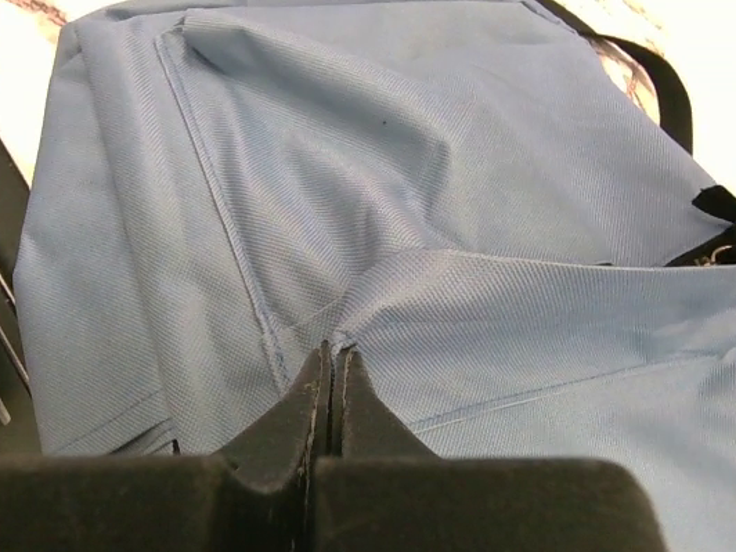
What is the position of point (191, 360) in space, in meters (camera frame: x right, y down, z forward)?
(-0.062, 0.029, 0.187)

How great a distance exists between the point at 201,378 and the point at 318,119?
0.404 feet

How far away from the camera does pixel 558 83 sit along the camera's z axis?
281mm

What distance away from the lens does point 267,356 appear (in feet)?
0.625

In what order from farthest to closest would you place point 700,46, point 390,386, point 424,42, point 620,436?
point 700,46 > point 424,42 > point 620,436 > point 390,386

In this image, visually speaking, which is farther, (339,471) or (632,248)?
(632,248)

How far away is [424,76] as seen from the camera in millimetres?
257

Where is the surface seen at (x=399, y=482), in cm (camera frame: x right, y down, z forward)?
(0.2, 1.3, 3.3)

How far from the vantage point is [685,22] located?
503mm

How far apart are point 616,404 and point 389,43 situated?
0.640 ft

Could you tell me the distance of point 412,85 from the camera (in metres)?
0.246

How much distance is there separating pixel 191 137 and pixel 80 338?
0.091m

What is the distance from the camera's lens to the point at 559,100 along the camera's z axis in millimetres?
275

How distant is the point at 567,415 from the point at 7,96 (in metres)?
0.351

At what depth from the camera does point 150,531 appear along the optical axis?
3.1 centimetres

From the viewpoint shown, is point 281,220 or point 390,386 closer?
point 390,386

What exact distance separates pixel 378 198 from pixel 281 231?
0.042 m

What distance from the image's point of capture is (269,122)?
0.777 ft

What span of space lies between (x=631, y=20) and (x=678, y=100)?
92 millimetres

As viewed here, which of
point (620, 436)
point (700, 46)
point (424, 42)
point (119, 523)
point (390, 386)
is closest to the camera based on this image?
point (119, 523)

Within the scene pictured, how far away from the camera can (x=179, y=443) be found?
17.6 centimetres

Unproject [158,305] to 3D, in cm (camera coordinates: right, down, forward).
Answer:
(-7.5, 1.0, 19.3)

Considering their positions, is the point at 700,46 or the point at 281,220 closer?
the point at 281,220
